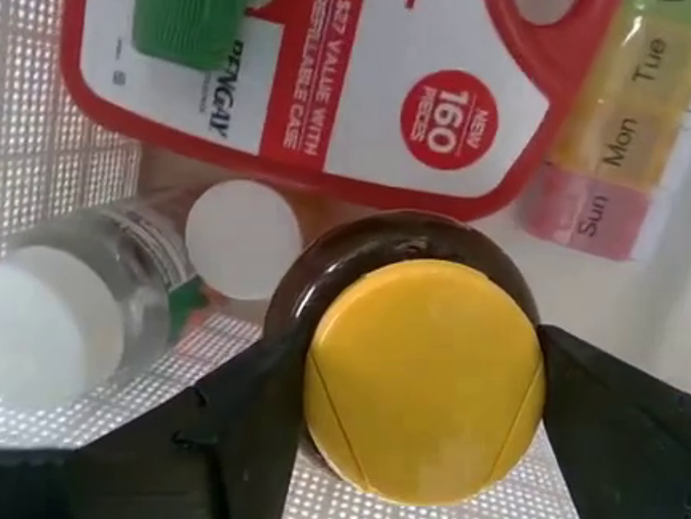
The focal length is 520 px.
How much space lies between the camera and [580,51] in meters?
0.15

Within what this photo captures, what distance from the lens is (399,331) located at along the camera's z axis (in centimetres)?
9.1

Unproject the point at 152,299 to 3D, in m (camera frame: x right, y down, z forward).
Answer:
(-0.068, 0.014, 0.188)

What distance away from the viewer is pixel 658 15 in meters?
0.19

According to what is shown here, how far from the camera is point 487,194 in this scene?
15.9cm

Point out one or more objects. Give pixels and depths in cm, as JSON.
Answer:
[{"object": "rainbow pill organiser", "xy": [621, 126], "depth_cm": 20.2}, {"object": "dark shoulder", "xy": [286, 296], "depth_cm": 12.1}, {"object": "yellow cap", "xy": [423, 376], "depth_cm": 9.2}, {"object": "white cap", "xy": [40, 316], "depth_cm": 15.9}]

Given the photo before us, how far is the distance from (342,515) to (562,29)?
16.3 cm

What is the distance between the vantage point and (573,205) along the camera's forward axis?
0.697 feet

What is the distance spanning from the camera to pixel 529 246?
0.22 metres

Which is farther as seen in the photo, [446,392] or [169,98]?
[169,98]

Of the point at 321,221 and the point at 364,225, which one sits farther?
the point at 321,221

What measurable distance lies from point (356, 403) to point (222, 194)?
0.11 metres

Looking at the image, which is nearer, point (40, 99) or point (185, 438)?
point (185, 438)

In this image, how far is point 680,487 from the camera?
60 mm

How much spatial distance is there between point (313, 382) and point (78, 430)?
0.11 m

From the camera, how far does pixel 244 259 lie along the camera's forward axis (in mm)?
194

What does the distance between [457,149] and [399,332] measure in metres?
0.08

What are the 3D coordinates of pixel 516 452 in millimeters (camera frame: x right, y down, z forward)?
(31, 35, 93)
